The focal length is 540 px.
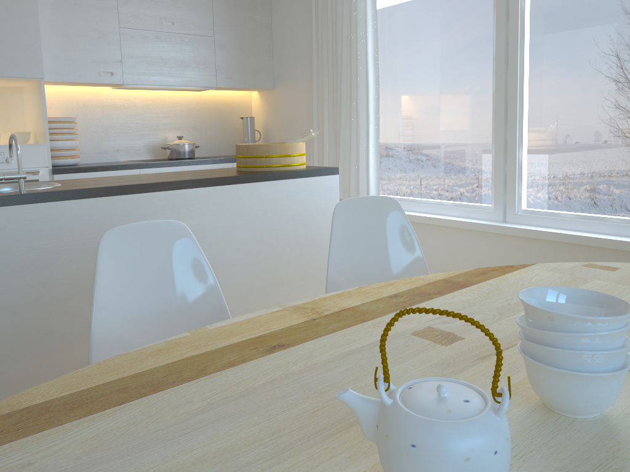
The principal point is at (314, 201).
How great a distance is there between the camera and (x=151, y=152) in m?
4.71

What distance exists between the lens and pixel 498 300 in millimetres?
1286

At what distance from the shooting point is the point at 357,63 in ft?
13.2

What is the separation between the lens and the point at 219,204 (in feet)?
8.09

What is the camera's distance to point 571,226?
307 cm

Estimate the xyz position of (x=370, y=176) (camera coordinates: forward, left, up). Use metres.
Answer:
(4.04, -0.41, 0.19)

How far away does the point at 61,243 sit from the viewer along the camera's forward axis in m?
2.05

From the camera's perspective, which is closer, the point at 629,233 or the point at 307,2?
the point at 629,233

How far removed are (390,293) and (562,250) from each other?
2.08m

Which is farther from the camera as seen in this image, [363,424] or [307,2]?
[307,2]

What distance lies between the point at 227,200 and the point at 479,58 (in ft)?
6.41

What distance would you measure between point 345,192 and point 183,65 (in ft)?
5.52

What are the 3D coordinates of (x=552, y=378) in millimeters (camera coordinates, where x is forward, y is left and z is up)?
(743, -324, -241)

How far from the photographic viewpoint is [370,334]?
110 cm

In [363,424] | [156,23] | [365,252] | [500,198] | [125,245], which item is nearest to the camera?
[363,424]

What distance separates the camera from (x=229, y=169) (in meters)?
2.96

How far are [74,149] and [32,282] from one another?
2.36m

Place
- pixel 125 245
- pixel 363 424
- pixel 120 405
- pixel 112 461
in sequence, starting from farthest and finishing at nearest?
pixel 125 245
pixel 120 405
pixel 112 461
pixel 363 424

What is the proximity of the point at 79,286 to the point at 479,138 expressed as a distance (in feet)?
8.31

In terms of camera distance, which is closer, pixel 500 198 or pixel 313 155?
pixel 500 198

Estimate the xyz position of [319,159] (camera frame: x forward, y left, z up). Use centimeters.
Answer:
(450, -4, 35)

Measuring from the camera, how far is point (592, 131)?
2963mm

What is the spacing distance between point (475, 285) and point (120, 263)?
948 millimetres
